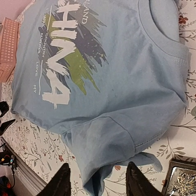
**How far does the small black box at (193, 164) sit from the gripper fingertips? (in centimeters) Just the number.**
12.6

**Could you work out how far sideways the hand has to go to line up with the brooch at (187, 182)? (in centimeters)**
11.1 to the right

